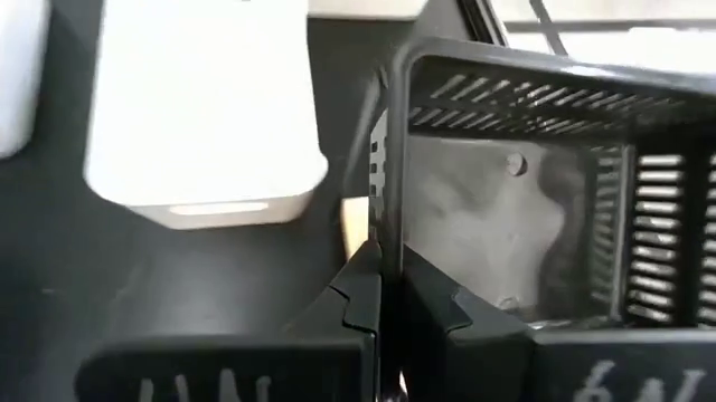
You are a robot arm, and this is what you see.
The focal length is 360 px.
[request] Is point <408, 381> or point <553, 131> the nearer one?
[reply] Point <408, 381>
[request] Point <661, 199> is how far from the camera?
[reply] Approximately 177 mm
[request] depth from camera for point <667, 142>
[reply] Approximately 174 mm
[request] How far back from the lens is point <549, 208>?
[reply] Approximately 181 mm
